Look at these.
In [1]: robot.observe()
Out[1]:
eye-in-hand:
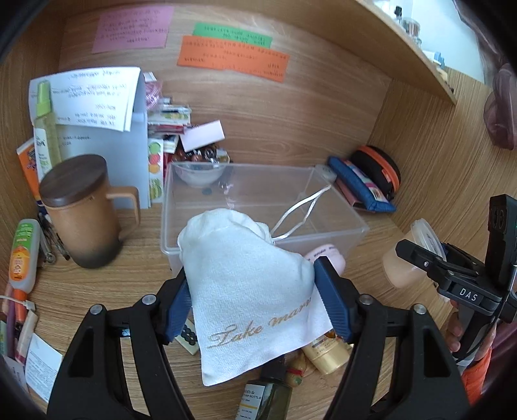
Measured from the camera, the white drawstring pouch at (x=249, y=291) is 0.10 m away.
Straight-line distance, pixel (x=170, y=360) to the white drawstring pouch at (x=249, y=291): 0.14 m.
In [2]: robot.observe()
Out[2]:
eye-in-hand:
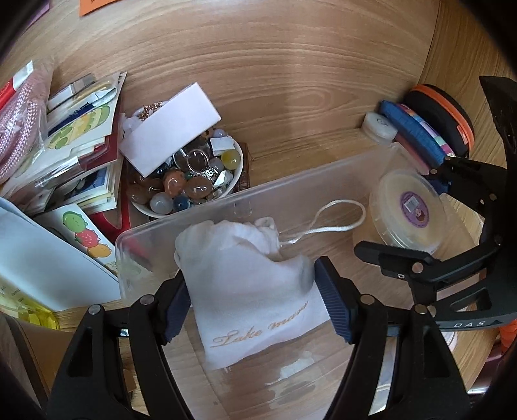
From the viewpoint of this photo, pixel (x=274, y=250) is 0.11 m away.
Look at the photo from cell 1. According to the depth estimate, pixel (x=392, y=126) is 0.42 m from the camera.
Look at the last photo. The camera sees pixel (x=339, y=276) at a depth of 0.10 m.
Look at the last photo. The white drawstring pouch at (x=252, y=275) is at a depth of 0.10 m.
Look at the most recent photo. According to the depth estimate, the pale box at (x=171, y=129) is 0.11 m from the camera.
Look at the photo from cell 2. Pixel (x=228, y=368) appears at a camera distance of 0.12 m.
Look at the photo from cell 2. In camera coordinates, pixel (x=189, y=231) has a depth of 0.10 m.
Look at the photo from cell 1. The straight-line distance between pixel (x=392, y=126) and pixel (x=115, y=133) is 0.61 m.
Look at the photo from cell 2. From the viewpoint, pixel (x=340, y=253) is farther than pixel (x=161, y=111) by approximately 0.07 m.
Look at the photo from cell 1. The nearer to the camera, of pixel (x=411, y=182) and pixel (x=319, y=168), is pixel (x=411, y=182).
